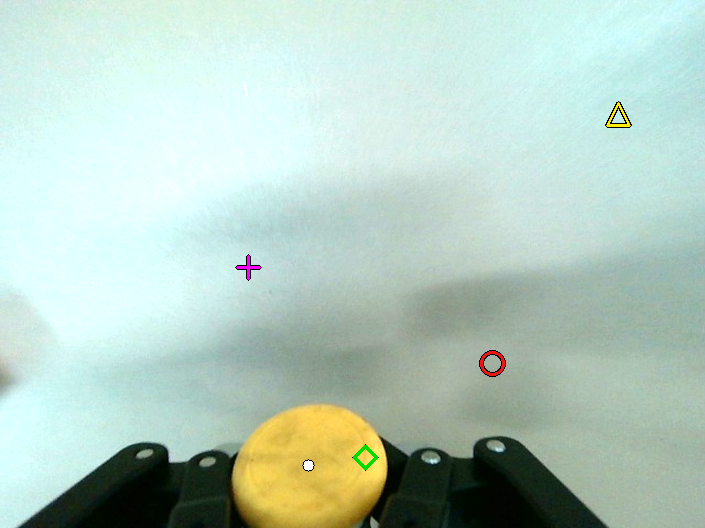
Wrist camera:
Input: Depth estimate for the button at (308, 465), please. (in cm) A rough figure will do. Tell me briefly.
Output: The button at (308, 465) sits 10 centimeters from the camera.
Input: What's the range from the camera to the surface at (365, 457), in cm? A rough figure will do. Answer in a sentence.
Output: Seen from the camera, the surface at (365, 457) lies at a depth of 11 centimeters.
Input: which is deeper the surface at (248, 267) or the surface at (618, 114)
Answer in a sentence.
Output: For the surface at (248, 267) versus the surface at (618, 114), the deeper object is the surface at (248, 267).
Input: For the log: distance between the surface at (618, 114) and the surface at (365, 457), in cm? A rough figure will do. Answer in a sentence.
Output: A string stretched from the surface at (618, 114) to the surface at (365, 457) would measure 17 centimeters.
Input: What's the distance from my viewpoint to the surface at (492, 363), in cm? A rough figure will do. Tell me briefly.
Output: The surface at (492, 363) sits 22 centimeters from the camera.
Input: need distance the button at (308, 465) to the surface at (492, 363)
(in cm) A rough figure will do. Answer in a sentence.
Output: The Euclidean distance from the button at (308, 465) to the surface at (492, 363) measures 15 centimeters.
